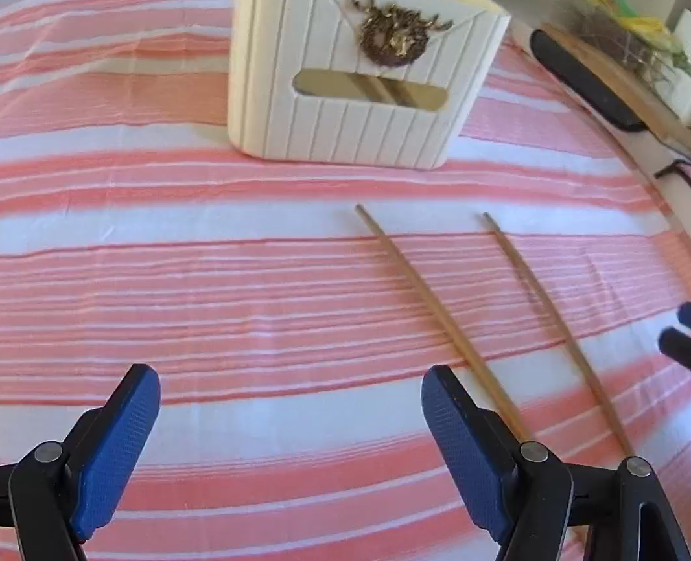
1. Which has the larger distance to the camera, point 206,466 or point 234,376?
Point 234,376.
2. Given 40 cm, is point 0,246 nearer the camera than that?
Yes.
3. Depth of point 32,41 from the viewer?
About 28.1 cm.
